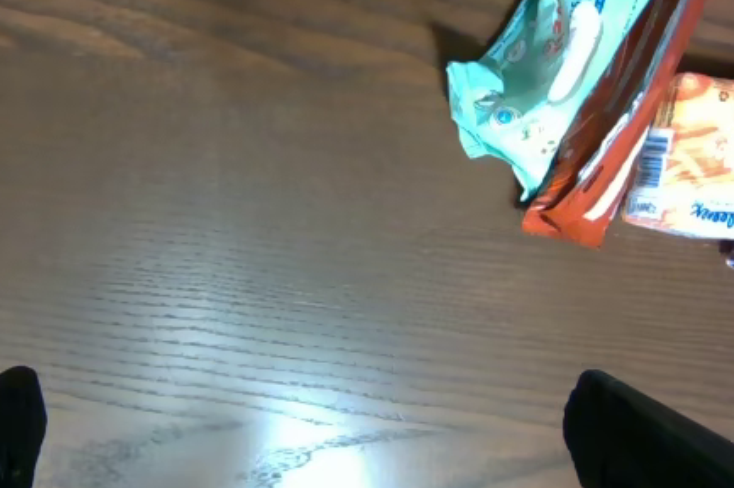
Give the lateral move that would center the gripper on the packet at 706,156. Best guess: 18.7 centimetres right.
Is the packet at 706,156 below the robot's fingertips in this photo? No.
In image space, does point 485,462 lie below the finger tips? Yes.
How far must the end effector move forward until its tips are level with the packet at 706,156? Around 16.6 centimetres forward.
